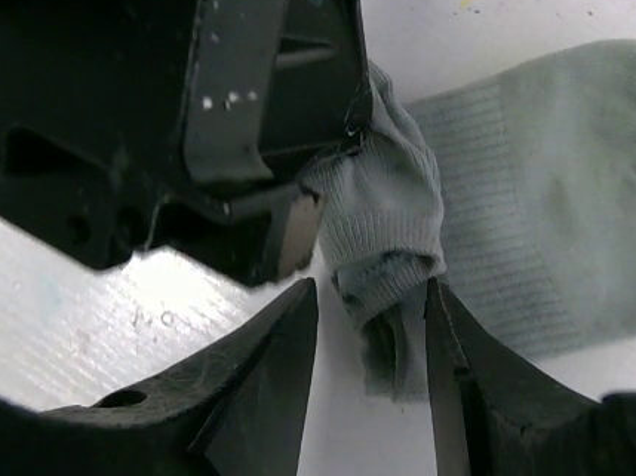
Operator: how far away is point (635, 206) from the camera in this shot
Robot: 14.3 cm.
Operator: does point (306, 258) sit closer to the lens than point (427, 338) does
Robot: Yes.
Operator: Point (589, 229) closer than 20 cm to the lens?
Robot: Yes.
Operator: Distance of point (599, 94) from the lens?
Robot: 14.2 cm.
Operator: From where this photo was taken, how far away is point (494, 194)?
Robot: 14.8 cm.
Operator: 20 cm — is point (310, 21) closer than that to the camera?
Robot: Yes.
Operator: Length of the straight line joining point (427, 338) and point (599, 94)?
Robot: 7.7 cm.
